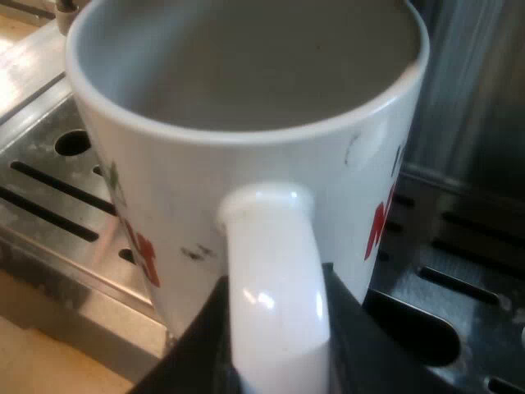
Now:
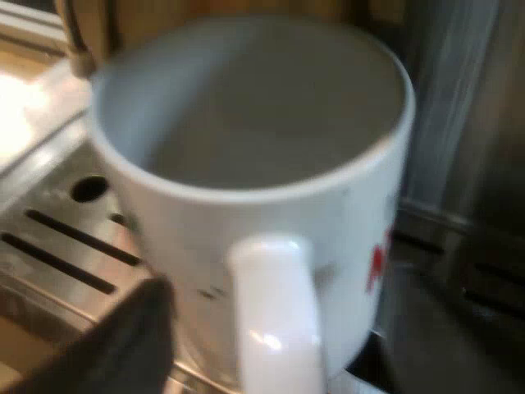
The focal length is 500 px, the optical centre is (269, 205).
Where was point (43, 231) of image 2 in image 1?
[28, 182]
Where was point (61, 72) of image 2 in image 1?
[49, 33]
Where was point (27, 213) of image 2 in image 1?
[13, 166]
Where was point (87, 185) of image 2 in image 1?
[73, 140]
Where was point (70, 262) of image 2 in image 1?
[55, 212]
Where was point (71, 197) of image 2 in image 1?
[57, 151]
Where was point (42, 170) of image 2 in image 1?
[28, 125]
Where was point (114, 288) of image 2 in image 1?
[98, 237]
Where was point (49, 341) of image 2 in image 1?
[33, 284]
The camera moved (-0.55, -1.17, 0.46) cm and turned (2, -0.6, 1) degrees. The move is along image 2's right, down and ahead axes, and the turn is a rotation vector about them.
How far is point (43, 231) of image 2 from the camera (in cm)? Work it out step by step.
In image 1: (28, 182)
Lens distortion: small
Corrected for the turn = (28, 182) rotated by (-2, 0.6, -1) degrees = (34, 204)
Shift in y = 204 - 231 = -27 px
Pixels from centre = 204 - 205 = -1 px
Depth = (focal length × move down - pixels from centre × move ahead) / shift = (500 × (-1.17) - (-1) × 0.46) / (-27) = (-585 - (-0.46)) / (-27) = -584.54 / (-27) = 21.6 cm
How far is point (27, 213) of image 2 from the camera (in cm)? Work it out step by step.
In image 1: (13, 166)
Lens distortion: small
Corrected for the turn = (13, 166) rotated by (-2, 0.6, -1) degrees = (20, 188)
Shift in y = 188 - 213 = -25 px
Pixels from centre = 188 - 205 = -17 px
Depth = (focal length × move down - pixels from centre × move ahead) / shift = (500 × (-1.17) - (-17) × 0.46) / (-25) = (-585 - (-7.82)) / (-25) = -577.18 / (-25) = 23.1 cm
